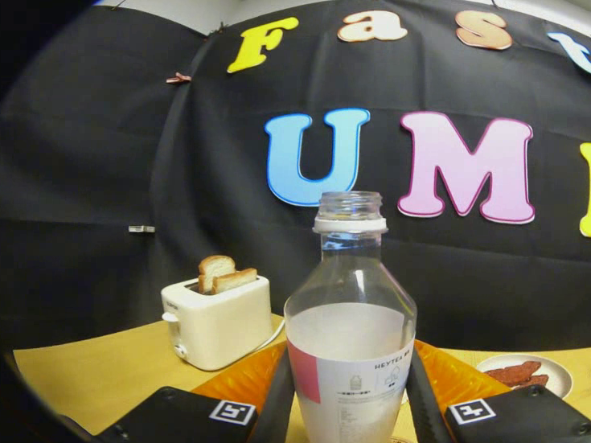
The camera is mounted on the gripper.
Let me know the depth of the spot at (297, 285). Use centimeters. Approximately 74.3 cm.
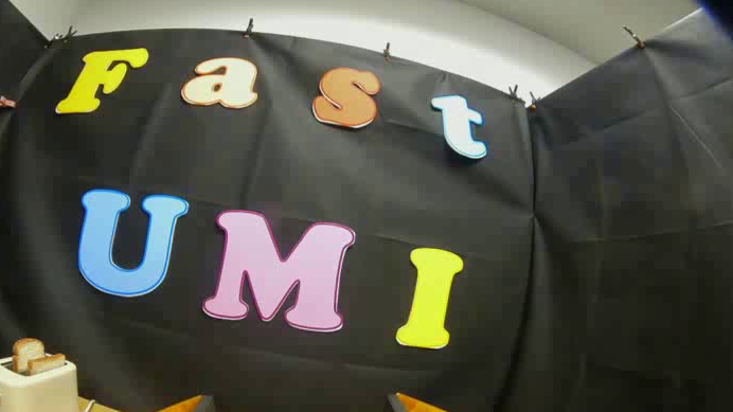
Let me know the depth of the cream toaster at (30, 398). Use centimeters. Approximately 27.6 cm.
